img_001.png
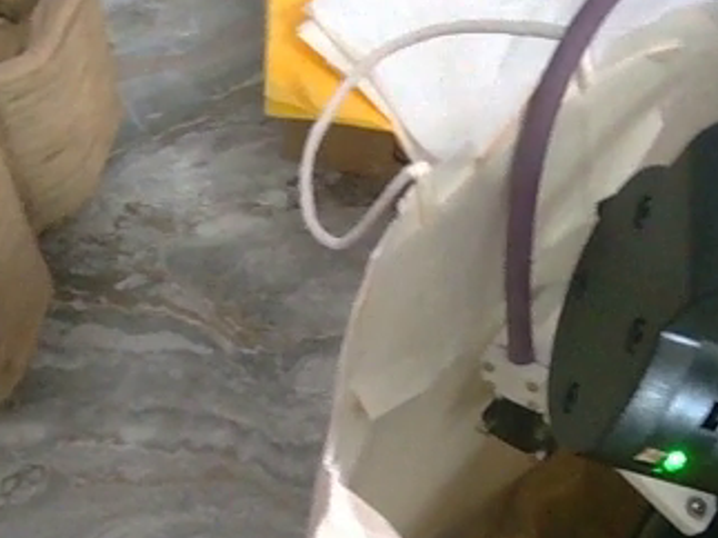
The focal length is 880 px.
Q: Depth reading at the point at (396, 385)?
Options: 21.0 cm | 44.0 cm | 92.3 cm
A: 21.0 cm
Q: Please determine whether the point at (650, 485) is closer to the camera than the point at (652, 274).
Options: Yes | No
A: No
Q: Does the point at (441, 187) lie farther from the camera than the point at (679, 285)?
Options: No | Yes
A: Yes
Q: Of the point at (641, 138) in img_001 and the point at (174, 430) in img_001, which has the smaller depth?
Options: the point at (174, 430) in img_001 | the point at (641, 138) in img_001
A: the point at (641, 138) in img_001
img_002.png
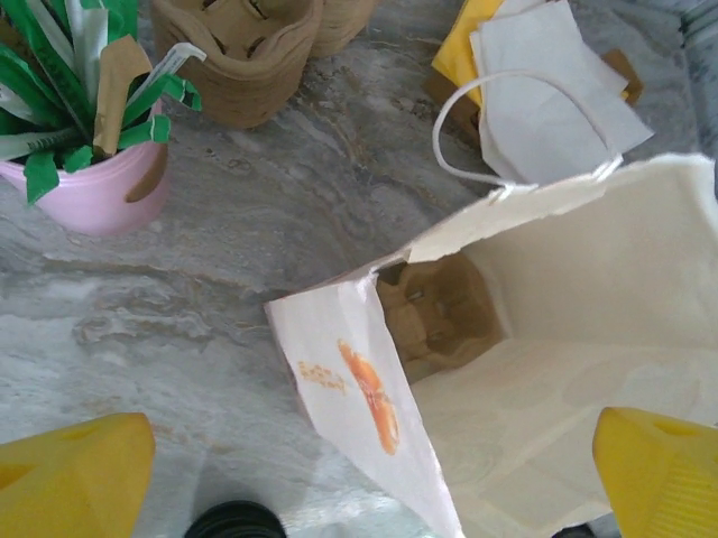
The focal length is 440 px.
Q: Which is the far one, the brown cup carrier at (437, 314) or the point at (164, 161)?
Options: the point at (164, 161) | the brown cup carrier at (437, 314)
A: the brown cup carrier at (437, 314)
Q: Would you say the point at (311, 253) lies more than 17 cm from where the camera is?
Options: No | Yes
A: Yes
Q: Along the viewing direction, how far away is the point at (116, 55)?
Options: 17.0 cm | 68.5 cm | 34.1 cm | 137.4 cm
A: 17.0 cm
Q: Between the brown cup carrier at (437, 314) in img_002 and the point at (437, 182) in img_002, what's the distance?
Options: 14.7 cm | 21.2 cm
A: 14.7 cm
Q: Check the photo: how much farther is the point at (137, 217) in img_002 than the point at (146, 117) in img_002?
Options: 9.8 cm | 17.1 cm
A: 9.8 cm
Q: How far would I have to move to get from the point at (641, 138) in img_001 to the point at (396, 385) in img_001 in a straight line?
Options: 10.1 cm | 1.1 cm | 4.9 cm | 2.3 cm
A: 10.1 cm
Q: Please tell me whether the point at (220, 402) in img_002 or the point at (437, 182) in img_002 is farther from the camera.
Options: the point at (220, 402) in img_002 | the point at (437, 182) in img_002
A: the point at (437, 182) in img_002
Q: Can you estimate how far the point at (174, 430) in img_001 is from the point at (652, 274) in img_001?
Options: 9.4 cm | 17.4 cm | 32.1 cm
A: 32.1 cm
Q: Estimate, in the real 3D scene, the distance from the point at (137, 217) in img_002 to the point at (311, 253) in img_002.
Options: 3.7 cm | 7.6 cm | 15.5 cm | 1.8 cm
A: 15.5 cm
